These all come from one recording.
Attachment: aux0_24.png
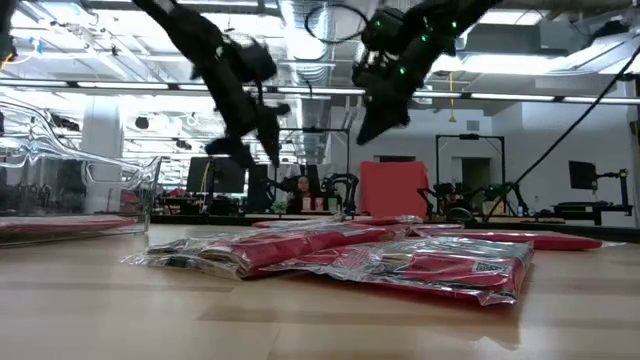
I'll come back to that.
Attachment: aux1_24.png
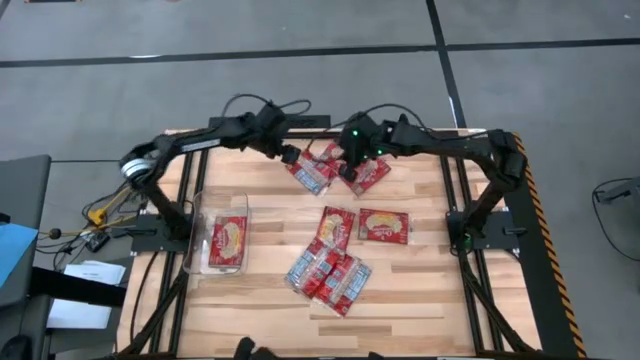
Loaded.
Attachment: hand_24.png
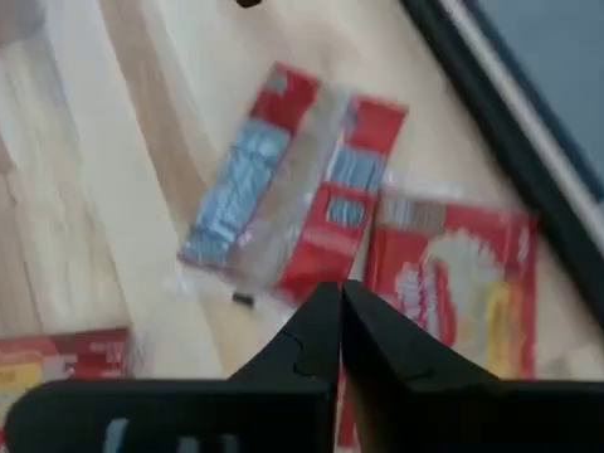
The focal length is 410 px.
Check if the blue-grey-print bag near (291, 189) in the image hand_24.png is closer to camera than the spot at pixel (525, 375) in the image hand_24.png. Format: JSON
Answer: {"estimate": false}
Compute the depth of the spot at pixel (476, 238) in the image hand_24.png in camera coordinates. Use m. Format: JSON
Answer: {"estimate_m": 0.264}
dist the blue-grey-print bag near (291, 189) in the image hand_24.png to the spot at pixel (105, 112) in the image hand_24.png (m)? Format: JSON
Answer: {"estimate_m": 0.152}
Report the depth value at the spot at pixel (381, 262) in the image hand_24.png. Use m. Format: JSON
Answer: {"estimate_m": 0.254}
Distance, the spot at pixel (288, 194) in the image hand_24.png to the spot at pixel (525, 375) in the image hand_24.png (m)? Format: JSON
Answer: {"estimate_m": 0.183}
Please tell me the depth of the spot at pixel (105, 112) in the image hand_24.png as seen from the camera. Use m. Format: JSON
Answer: {"estimate_m": 0.301}
